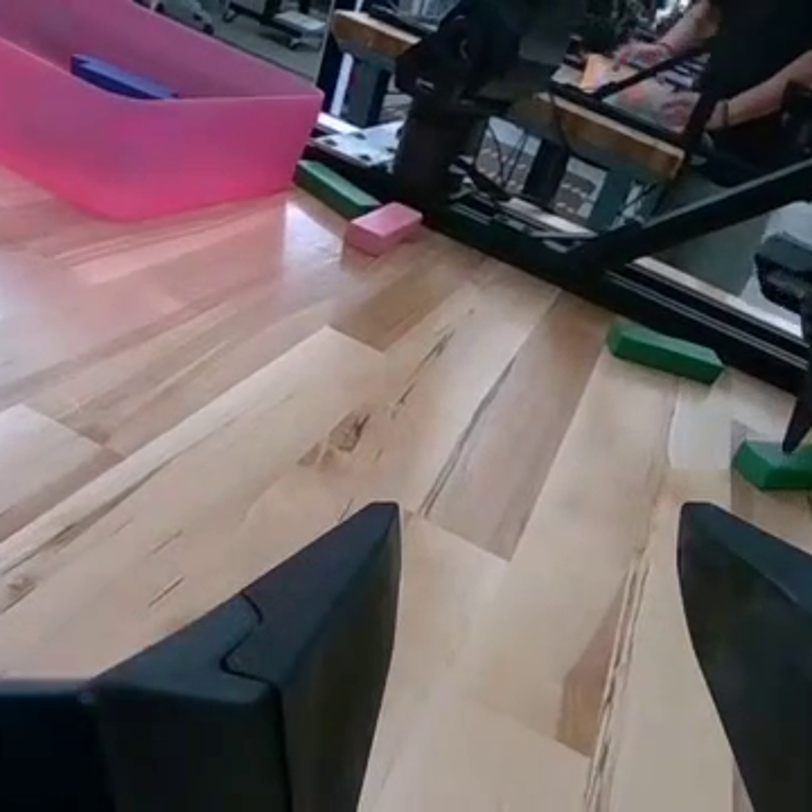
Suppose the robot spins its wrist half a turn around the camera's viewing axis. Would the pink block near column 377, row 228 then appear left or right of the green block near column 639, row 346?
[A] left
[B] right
[B] right
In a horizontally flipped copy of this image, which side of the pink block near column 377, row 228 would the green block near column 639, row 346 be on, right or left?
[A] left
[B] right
[A] left
